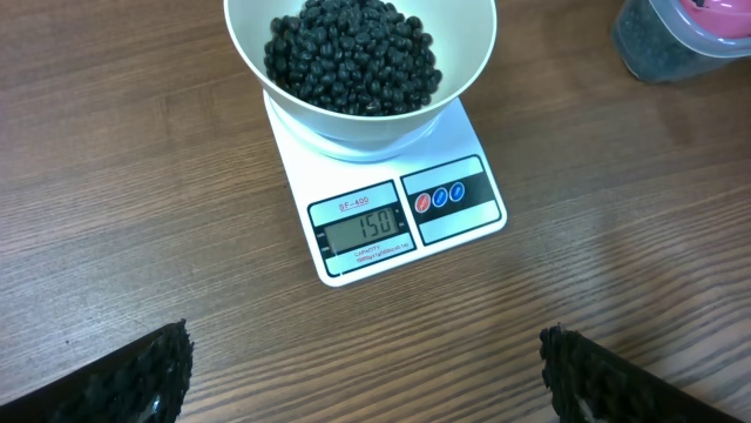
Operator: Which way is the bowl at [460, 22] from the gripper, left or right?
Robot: Right!
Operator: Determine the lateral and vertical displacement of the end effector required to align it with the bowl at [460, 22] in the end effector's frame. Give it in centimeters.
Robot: You'd move 6.1 centimeters right and 7.5 centimeters up.
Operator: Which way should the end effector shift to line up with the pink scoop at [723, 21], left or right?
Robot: I'd say right.
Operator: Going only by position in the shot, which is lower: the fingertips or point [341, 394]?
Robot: Point [341, 394] is lower in the shot.
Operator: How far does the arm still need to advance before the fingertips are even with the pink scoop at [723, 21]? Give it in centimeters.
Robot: 26.8 centimeters ahead.
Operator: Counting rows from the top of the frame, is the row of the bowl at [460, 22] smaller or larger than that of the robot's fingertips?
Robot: The row number is smaller for the bowl at [460, 22].
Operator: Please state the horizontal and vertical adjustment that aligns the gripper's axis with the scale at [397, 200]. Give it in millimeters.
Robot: You'd move 16 millimeters right and 45 millimeters down.
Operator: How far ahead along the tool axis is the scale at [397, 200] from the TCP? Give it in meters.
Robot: Looks like 0.190 meters.
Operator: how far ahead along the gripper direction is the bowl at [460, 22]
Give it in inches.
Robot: Around 9.3 inches to go.
